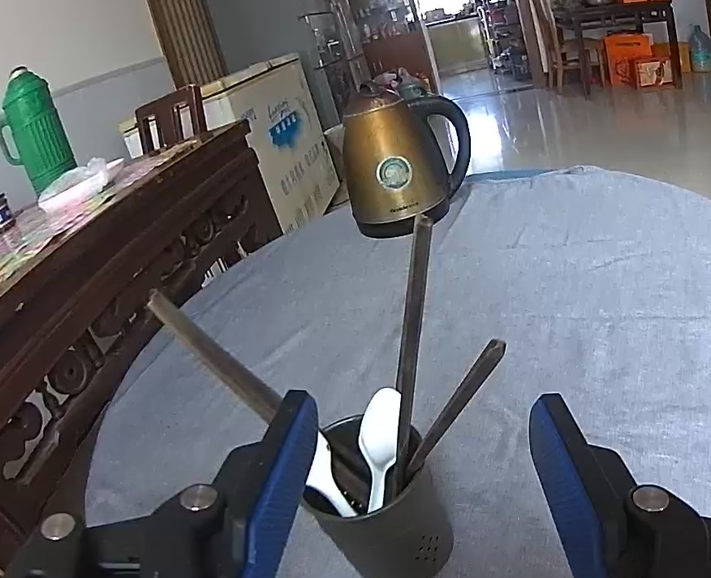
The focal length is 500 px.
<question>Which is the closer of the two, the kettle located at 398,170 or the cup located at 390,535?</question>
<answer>The cup is nearer.</answer>
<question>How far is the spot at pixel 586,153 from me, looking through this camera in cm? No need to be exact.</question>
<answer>About 241 centimetres.</answer>
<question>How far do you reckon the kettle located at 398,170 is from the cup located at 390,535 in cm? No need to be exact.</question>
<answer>Around 55 centimetres, point to point.</answer>
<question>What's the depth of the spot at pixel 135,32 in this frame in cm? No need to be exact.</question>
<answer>That's 213 centimetres.</answer>
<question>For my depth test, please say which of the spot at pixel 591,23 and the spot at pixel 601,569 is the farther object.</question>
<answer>the spot at pixel 591,23</answer>
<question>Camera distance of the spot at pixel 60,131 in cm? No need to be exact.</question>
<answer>It's roughly 96 centimetres from the lens.</answer>
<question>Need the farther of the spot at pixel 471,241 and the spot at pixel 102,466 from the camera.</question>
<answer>the spot at pixel 471,241</answer>
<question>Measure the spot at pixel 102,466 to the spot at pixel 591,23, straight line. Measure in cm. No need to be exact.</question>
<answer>Straight line: 431 centimetres.</answer>
